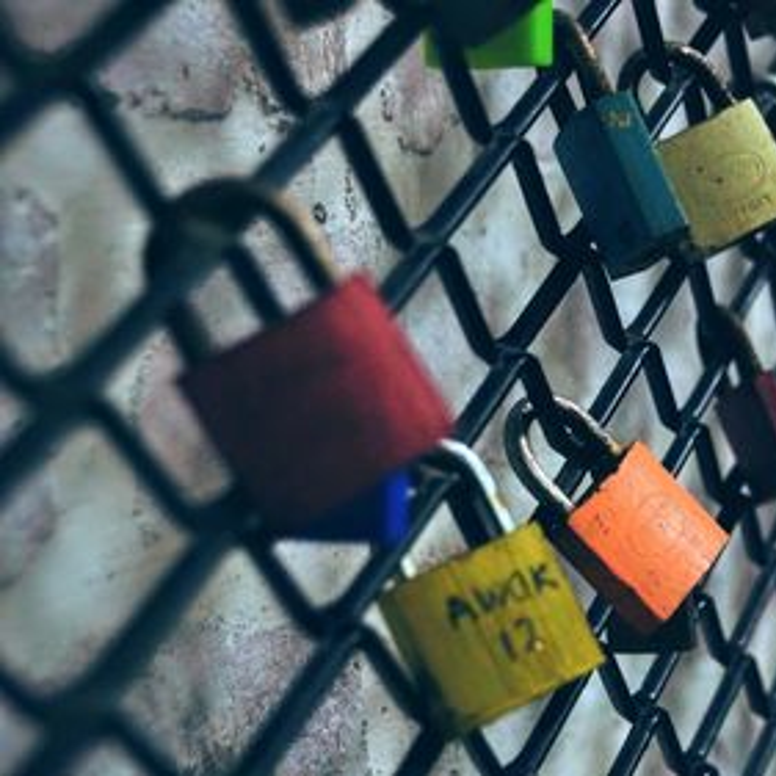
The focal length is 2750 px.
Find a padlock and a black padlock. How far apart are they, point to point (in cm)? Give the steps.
Padlock: at (305, 382), depth: about 51.7 cm
Black padlock: at (614, 167), depth: about 64.4 cm
Gap across the image: about 7.4 cm
Depth gap = 64.4 - 51.7 = 12.7 cm
Total distance = sqrt(gap across the image^2 + depth gap^2) = sqrt(7.4^2 + 12.7^2) = 14.7 cm
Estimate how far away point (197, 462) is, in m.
0.666
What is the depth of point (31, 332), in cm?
60.7
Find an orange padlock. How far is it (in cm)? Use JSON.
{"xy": [622, 517], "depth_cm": 64.0}
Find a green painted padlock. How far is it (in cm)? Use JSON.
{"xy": [490, 614], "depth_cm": 58.1}
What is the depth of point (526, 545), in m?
0.590
